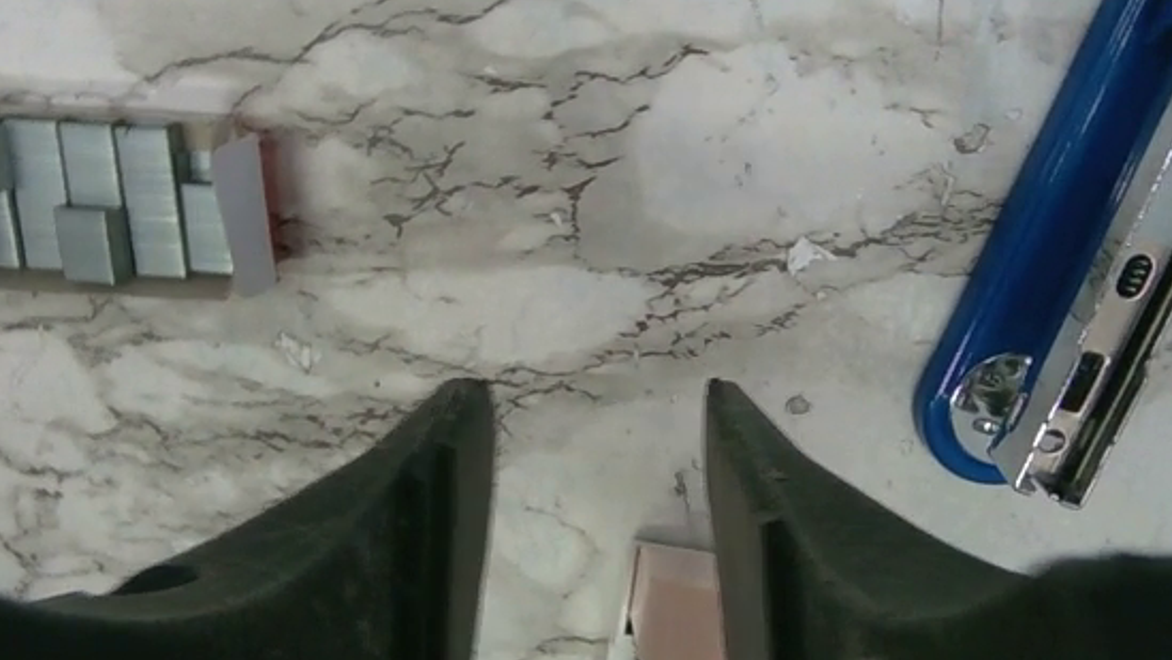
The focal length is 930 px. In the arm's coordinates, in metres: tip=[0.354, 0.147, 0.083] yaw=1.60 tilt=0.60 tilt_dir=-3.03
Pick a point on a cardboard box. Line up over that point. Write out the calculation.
Cardboard box: at (212, 135)
Going straight down, the gripper lands at: (625, 283)
Error right in the picture ≈ -0.087 m
Error up in the picture ≈ 0.037 m
Picture right, in the arm's axes = (cos(yaw), sin(yaw)) = (cos(1.60), sin(1.60)) = (-0.029, 1.000)
Picture up, in the arm's axes = (-sin(yaw), cos(yaw)) = (-1.000, -0.029)
Move = error right · picture right + error up · picture up = -0.087 · (-0.029, 1.000) + 0.037 · (-1.000, -0.029) = (-0.034, -0.088) m
Target = tip + move = (0.354, 0.147) + (-0.034, -0.088) = (0.320, 0.059) m
Length of the move = √((-0.034)² + (-0.088)²) = 0.094 m
Lined up to begin with (within 0.02 m)? 0.094 ≥ 0.02, so no
